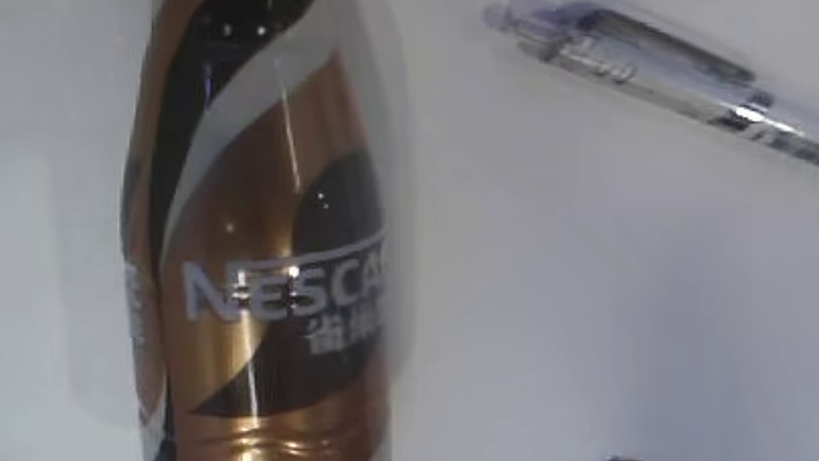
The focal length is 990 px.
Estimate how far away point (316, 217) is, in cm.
19.2
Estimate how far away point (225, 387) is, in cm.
19.9
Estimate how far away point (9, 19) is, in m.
0.229
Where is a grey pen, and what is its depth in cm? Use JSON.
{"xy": [609, 47], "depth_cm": 22.6}
